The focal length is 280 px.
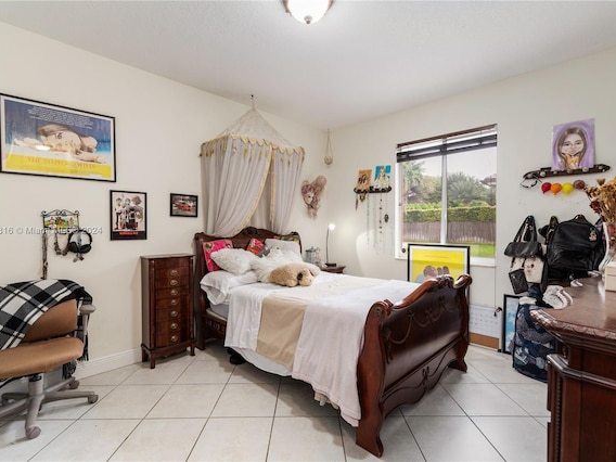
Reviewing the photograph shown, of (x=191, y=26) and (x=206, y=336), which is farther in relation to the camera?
(x=206, y=336)

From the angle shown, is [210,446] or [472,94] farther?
[472,94]

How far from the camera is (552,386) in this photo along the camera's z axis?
93 cm

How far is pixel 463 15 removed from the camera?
6.91 feet

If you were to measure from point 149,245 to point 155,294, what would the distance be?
569 millimetres

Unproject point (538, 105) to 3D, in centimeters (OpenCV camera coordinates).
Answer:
(235, -128, 284)

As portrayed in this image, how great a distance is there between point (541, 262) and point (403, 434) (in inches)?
82.6

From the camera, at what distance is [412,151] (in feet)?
12.5

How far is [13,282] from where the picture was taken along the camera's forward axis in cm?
226

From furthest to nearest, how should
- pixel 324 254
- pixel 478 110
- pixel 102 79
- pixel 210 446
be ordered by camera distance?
pixel 324 254 > pixel 478 110 > pixel 102 79 > pixel 210 446

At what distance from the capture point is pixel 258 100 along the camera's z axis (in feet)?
11.7

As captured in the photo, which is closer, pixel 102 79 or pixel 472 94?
pixel 102 79

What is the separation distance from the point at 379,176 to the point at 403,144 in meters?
0.54

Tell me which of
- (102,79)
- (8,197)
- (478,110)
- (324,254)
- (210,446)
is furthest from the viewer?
(324,254)

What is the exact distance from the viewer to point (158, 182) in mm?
3038

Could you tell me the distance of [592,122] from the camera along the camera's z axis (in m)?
2.57

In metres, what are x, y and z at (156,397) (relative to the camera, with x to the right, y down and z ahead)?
(-1.22, 1.34, 2.26)

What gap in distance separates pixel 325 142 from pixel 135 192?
118 inches

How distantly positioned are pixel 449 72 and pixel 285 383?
344 cm

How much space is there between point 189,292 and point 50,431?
4.42 feet

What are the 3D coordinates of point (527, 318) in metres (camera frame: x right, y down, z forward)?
(2.07, 0.82, 2.63)

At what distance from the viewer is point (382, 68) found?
9.30 ft

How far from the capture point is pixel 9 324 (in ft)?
6.66
